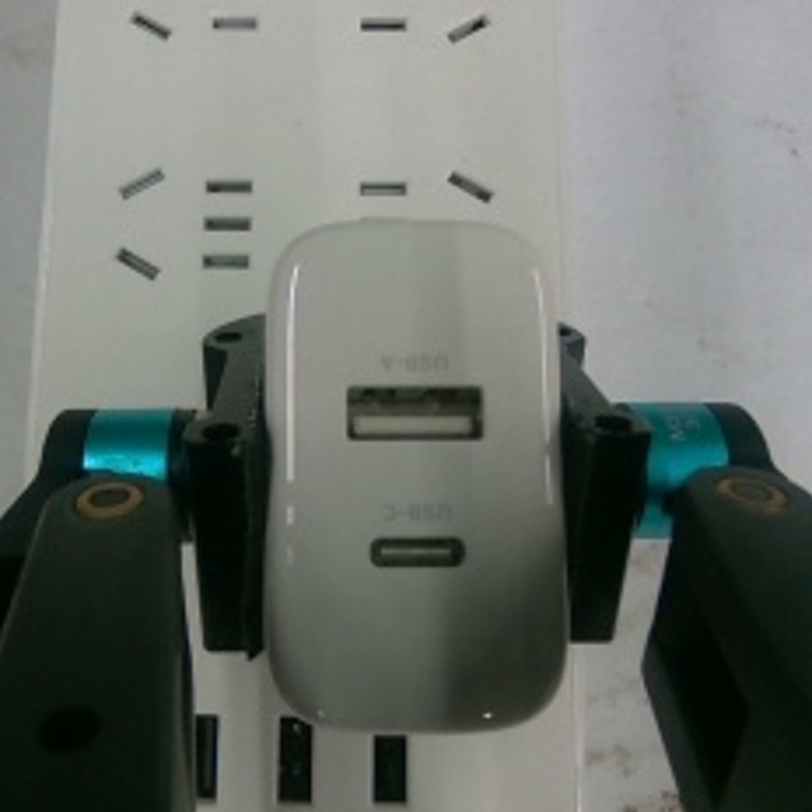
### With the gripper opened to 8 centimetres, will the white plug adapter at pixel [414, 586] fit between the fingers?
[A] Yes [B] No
[A]

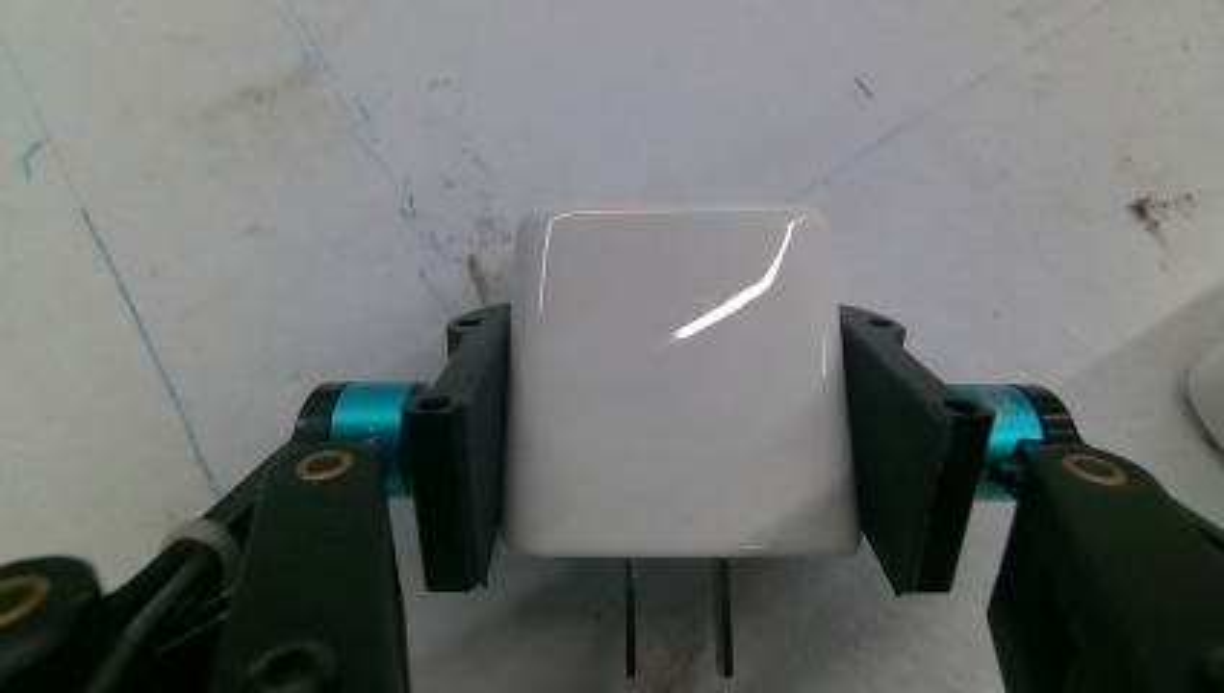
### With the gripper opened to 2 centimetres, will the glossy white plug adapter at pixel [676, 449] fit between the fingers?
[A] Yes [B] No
[B]

